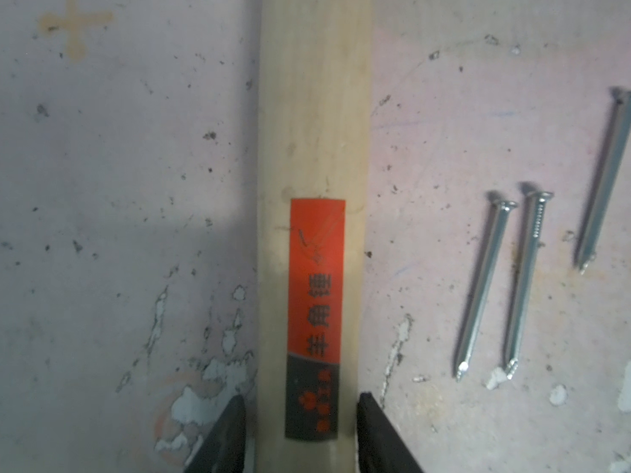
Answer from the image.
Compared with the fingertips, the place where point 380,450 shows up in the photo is lower.
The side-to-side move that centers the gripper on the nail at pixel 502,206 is 6.9 centimetres to the right.
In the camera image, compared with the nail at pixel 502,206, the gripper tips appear lower.
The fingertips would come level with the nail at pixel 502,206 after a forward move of 3.0 centimetres.
